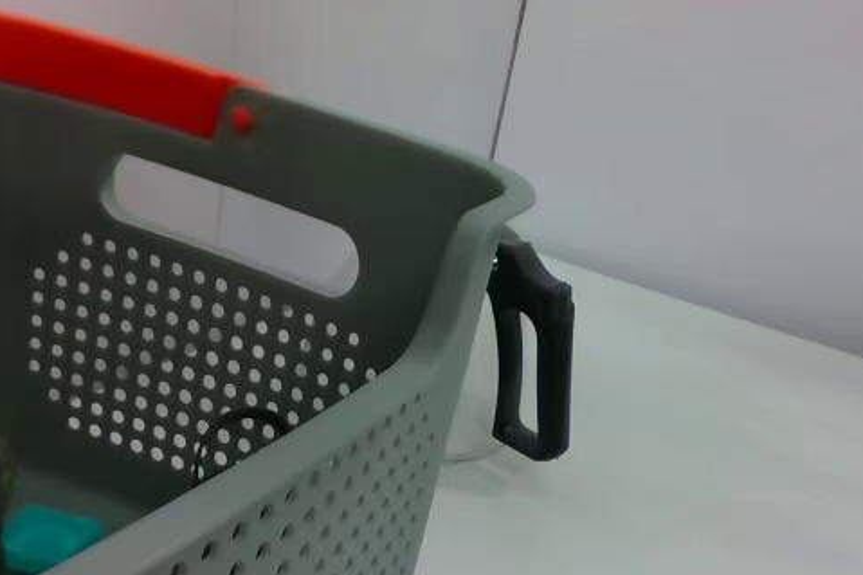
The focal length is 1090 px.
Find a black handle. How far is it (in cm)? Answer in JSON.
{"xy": [523, 289], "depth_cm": 54.0}
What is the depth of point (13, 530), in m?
0.43
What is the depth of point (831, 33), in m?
0.84
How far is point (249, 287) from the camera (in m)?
0.42
